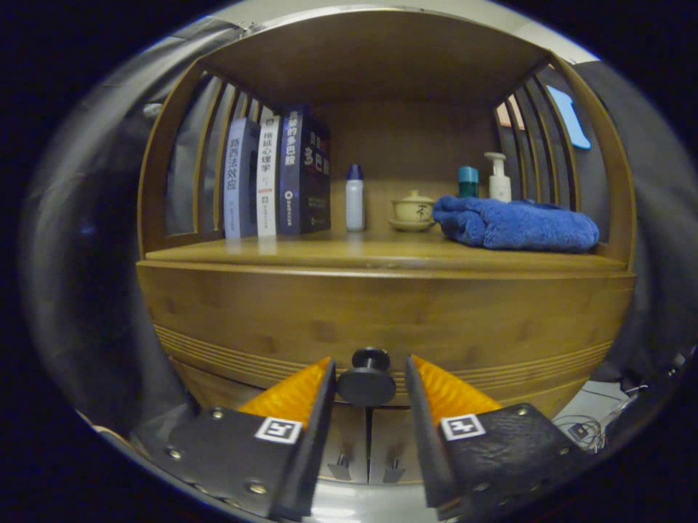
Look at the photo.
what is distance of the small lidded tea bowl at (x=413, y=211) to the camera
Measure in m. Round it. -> 0.38
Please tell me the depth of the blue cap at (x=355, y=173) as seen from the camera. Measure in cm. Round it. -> 40
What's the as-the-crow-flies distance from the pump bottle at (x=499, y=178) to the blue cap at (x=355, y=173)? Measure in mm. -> 273
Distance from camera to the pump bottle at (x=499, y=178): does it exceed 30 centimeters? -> Yes.
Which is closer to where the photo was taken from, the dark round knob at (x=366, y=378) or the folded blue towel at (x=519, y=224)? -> dark round knob
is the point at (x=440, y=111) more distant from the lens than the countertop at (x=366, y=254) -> Yes.
